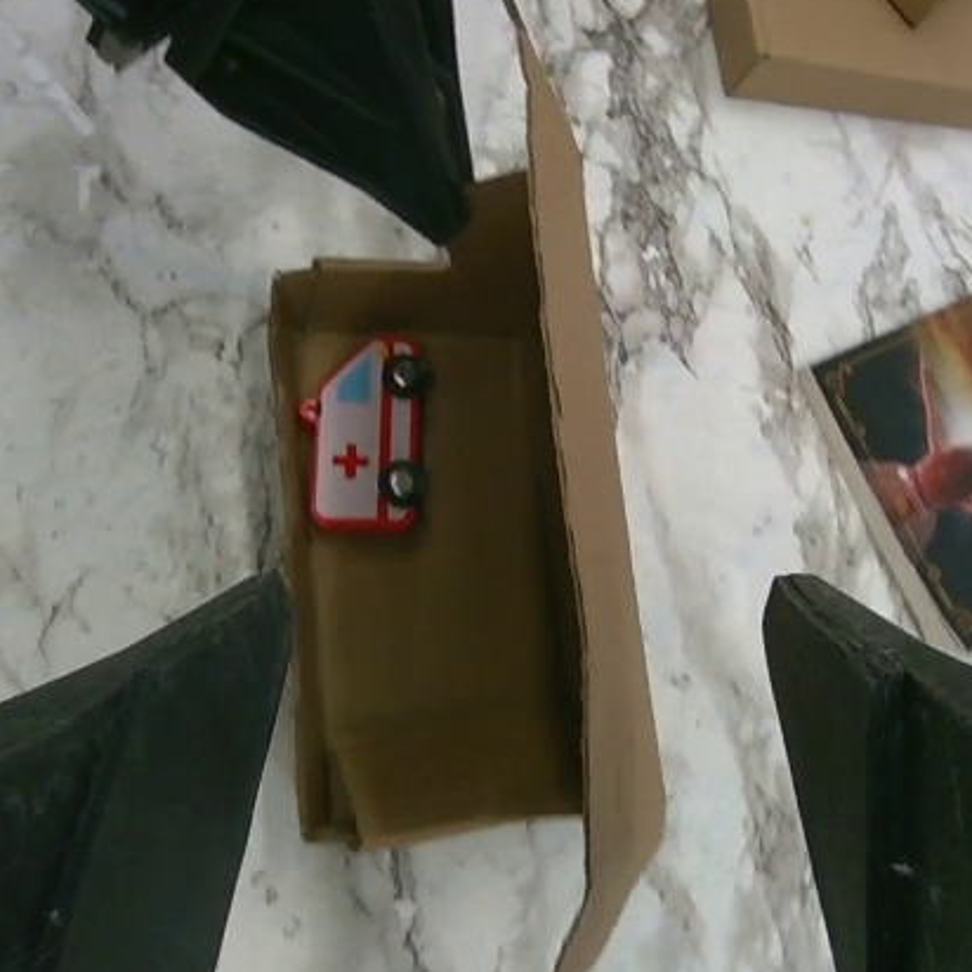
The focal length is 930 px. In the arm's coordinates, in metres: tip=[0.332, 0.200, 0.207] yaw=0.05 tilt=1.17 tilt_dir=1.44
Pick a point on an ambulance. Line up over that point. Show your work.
Ambulance: pixel (362, 416)
Going straight down, the gripper lands at: (320, 661)
Gap right in the image ~ 0.007 m
Gap up in the image ~ 0.084 m
Image right, in the arm's axes = (cos(yaw), sin(yaw)) = (cos(0.05), sin(0.05)) = (0.999, 0.050)
Image up, in the arm's axes = (-sin(yaw), cos(yaw)) = (-0.050, 0.999)
Move = gap right * image right + gap up * image up = 0.007 * (0.999, 0.050) + 0.084 * (-0.050, 0.999) = (0.003, 0.084) m
New position = tip + move = (0.332, 0.200) + (0.003, 0.084) = (0.335, 0.284) m
Distance to move = sqrt(0.003**2 + 0.084**2) = 0.084 m
Lined up to begin with (within 0.02 m)? 0.084 >= 0.02, so no
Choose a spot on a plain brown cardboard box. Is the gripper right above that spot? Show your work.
Plain brown cardboard box: pixel (808, 31)
Going straight down, the gripper lands at: (320, 661)
Gap right in the image ~ 0.203 m
Gap up in the image ~ 0.292 m
Image right, in the arm's axes = (cos(yaw), sin(yaw)) = (cos(0.05), sin(0.05)) = (0.999, 0.050)
Image up, in the arm's axes = (-sin(yaw), cos(yaw)) = (-0.050, 0.999)
Move = gap right * image right + gap up * image up = 0.203 * (0.999, 0.050) + 0.292 * (-0.050, 0.999) = (0.188, 0.302) m
New position = tip + move = (0.332, 0.200) + (0.188, 0.302) = (0.520, 0.502) m
Distance to move = sqrt(0.188**2 + 0.302**2) = 0.356 m
Lined up (within 0.02 m)? 0.356 >= 0.02, so no
